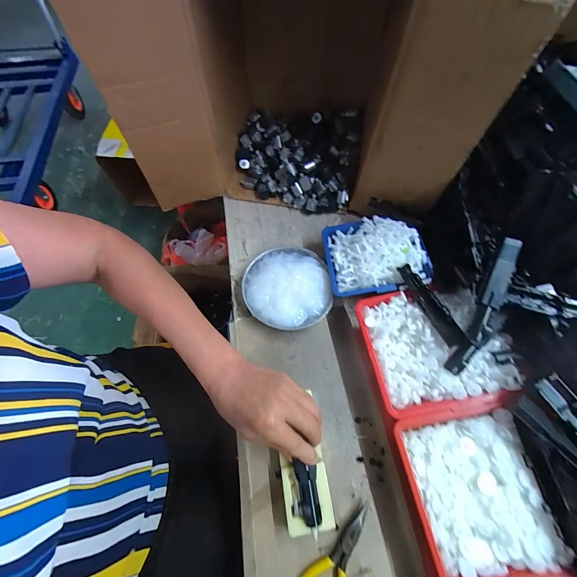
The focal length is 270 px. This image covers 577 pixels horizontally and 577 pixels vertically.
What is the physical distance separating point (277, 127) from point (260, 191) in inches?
4.64

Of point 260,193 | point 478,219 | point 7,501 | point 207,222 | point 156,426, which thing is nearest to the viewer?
point 7,501

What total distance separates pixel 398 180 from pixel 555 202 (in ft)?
0.583

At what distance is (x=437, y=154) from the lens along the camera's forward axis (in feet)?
1.130

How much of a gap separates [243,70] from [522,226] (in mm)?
478

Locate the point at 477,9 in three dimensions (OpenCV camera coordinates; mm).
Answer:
(174, -256, 244)

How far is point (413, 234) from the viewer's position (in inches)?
15.33

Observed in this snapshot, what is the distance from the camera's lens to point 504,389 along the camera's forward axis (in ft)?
0.953

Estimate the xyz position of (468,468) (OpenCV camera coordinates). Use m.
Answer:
(0.187, 0.187, 0.277)

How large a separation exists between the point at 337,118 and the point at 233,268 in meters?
0.328

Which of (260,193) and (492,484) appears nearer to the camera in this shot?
(492,484)

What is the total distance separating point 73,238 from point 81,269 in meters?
0.032

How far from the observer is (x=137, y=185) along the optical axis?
121.7 centimetres

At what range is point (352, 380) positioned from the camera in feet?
1.228

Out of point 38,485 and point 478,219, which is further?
point 478,219

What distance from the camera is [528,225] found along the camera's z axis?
0.308 metres

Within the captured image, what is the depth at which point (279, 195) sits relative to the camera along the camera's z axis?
0.487 m

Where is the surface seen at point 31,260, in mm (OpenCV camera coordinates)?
(-223, -25, 231)

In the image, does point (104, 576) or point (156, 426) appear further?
point (156, 426)

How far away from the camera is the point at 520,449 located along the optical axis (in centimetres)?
27.3

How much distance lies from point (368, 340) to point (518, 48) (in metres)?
0.321

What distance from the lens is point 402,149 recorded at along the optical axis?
36.9 cm

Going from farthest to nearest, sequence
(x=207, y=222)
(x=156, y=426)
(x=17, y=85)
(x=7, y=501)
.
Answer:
(x=17, y=85) > (x=207, y=222) > (x=156, y=426) > (x=7, y=501)
